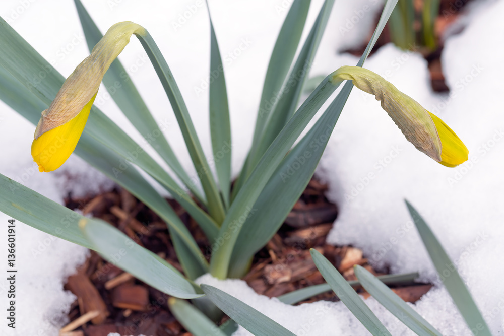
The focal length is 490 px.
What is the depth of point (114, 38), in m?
0.179
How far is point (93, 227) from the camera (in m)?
0.154
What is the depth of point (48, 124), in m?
0.176
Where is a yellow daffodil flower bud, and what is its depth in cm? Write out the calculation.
Pixel: (76, 99)
Edge pixels: (38, 168), (126, 21)
Size in pixels = √((126 − 38)² + (168 − 21)²) = 171 px
True size ≈ 6.2 cm
Distance = focal length × true size / size in pixels = 490 × 6.2 / 171 = 17.8 cm
